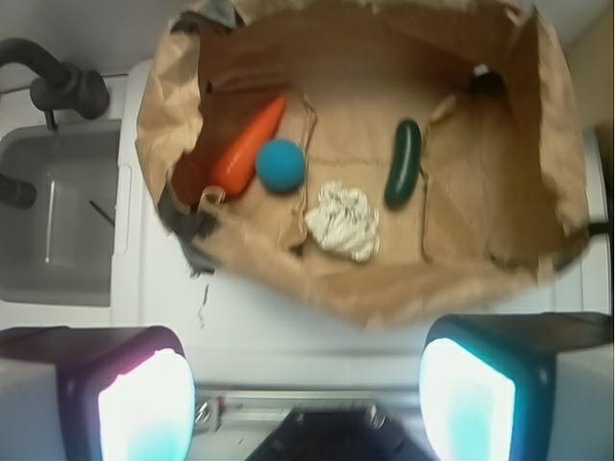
- Which is nearest the camera out of point (105,221) and point (328,38)?
= point (328,38)
- How far from point (328,38) is point (105,221), in mm?
= 263
- Order point (29,30) and point (75,194) by distance to the camera: which is closest?
= point (29,30)
